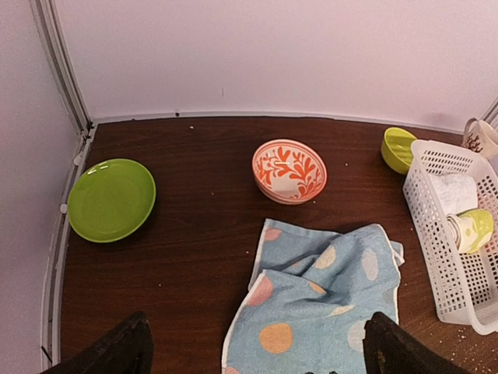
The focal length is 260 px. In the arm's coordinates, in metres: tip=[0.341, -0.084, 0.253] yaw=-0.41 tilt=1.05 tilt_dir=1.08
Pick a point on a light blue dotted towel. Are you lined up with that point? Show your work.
Light blue dotted towel: pixel (319, 284)
Going straight down, the gripper lands at: (230, 349)
Error right in the picture ≈ 0.115 m
Error up in the picture ≈ 0.087 m
Picture right, in the arm's axes = (cos(yaw), sin(yaw)) = (cos(-0.41), sin(-0.41)) = (0.917, -0.399)
Picture up, in the arm's axes = (-sin(yaw), cos(yaw)) = (0.399, 0.917)
Move = error right × picture right + error up × picture up = 0.115 × (0.917, -0.399) + 0.087 × (0.399, 0.917) = (0.140, 0.034) m
Goal = tip + move = (0.341, -0.084) + (0.140, 0.034) = (0.481, -0.050) m
Length of the move = √(0.140² + 0.034²) = 0.144 m
Lined up (within 0.02 m)? 0.144 ≥ 0.02, so no
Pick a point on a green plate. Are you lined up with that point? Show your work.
Green plate: pixel (111, 200)
Going straight down, the gripper lands at: (230, 349)
Error right in the picture ≈ -0.202 m
Error up in the picture ≈ 0.197 m
Picture right, in the arm's axes = (cos(yaw), sin(yaw)) = (cos(-0.41), sin(-0.41)) = (0.917, -0.399)
Picture up, in the arm's axes = (-sin(yaw), cos(yaw)) = (0.399, 0.917)
Move = error right × picture right + error up × picture up = -0.202 × (0.917, -0.399) + 0.197 × (0.399, 0.917) = (-0.107, 0.261) m
Goal = tip + move = (0.341, -0.084) + (-0.107, 0.261) = (0.234, 0.177) m
Length of the move = √((-0.107)² + 0.261²) = 0.282 m
Lined up (within 0.02 m)? 0.282 ≥ 0.02, so no
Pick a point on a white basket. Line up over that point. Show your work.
White basket: pixel (464, 280)
Going straight down, the gripper lands at: (230, 349)
Error right in the picture ≈ 0.315 m
Error up in the picture ≈ 0.055 m
Picture right, in the arm's axes = (cos(yaw), sin(yaw)) = (cos(-0.41), sin(-0.41)) = (0.917, -0.399)
Picture up, in the arm's axes = (-sin(yaw), cos(yaw)) = (0.399, 0.917)
Move = error right × picture right + error up × picture up = 0.315 × (0.917, -0.399) + 0.055 × (0.399, 0.917) = (0.311, -0.075) m
Goal = tip + move = (0.341, -0.084) + (0.311, -0.075) = (0.652, -0.159) m
Length of the move = √(0.311² + (-0.075)²) = 0.320 m
Already lined up (within 0.02 m)? 0.320 ≥ 0.02, so no
